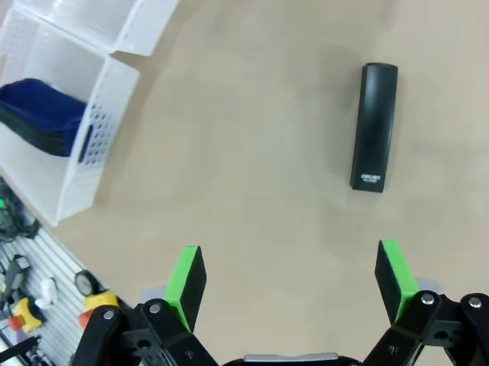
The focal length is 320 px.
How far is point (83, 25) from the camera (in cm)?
37.2
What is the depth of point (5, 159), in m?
0.342
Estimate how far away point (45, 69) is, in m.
0.395
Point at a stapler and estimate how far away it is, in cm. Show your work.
Position in the image: (374, 126)
Endpoints: (367, 190), (381, 63)
Size in the image = sqrt((381 - 367)^2 + (190 - 63)^2) = 128 px
Real size ≈ 11.0 cm
Depth = focal length * real size / size in the image = 320 * 11.0 / 128 = 27.5 cm
